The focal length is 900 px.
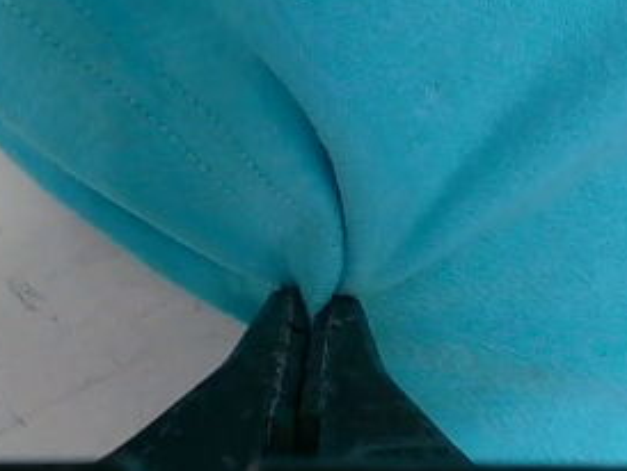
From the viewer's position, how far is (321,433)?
0.09 metres

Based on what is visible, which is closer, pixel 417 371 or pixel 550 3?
pixel 550 3

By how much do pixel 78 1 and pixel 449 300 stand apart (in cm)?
7.4

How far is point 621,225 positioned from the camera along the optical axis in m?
0.14

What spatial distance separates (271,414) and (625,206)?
2.95 inches

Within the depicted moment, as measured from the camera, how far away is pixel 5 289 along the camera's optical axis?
154mm

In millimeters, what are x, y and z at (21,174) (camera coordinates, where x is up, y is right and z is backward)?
(10, -46, -145)

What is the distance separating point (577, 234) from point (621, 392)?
0.100ft

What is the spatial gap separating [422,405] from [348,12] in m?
0.07

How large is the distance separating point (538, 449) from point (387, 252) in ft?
0.15

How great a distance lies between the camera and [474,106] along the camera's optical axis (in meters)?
0.13

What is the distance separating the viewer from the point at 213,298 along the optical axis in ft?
0.49

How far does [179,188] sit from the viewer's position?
0.467 ft

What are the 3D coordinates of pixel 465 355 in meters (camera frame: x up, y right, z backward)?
(-0.020, 0.026, -0.152)

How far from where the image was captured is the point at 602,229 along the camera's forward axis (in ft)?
0.47

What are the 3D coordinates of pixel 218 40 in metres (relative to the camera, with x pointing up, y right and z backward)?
(0.029, -0.014, -0.135)

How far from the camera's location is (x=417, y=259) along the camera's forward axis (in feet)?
0.47

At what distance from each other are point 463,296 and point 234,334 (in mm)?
39

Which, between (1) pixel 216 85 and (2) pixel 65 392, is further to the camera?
(2) pixel 65 392

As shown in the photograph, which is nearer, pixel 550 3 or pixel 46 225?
pixel 550 3

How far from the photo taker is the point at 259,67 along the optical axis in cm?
13.6
